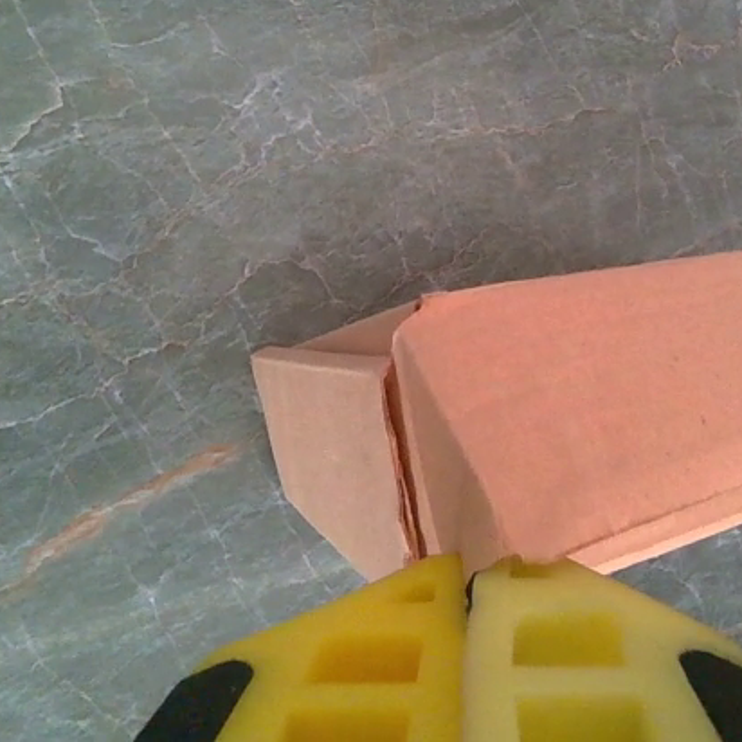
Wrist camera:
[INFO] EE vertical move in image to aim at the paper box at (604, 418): up
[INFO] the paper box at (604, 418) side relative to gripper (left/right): right
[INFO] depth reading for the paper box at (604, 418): 96 mm
